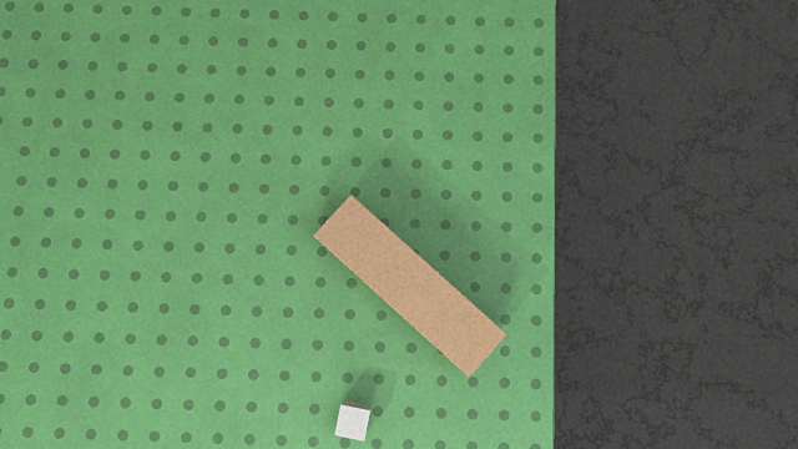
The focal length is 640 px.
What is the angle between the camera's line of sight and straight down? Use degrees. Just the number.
7

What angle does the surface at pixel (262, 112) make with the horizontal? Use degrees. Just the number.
0

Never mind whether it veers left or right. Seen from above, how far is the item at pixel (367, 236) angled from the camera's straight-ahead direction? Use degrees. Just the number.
49

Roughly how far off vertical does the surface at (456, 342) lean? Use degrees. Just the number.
90

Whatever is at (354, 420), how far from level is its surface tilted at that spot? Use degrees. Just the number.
0

